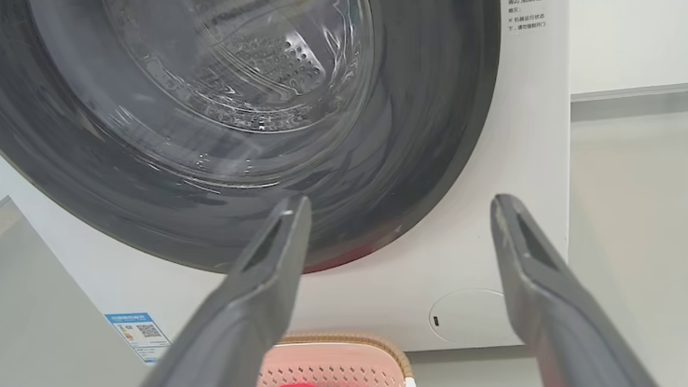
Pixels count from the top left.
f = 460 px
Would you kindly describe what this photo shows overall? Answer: A two-fingered gripper reaches toward the front of a white appliance with a big round door that is shut. A pink basket with small holes sits at the bottom of the view, and a blue and white label is stuck on the appliance's lower left. The floor around it is a plain light grey.
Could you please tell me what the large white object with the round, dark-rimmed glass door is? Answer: It is a front-loading washing machine.
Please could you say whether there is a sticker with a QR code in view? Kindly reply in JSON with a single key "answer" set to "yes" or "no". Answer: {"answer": "yes"}
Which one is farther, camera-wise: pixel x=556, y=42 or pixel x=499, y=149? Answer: pixel x=499, y=149
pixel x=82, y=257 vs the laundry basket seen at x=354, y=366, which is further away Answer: pixel x=82, y=257
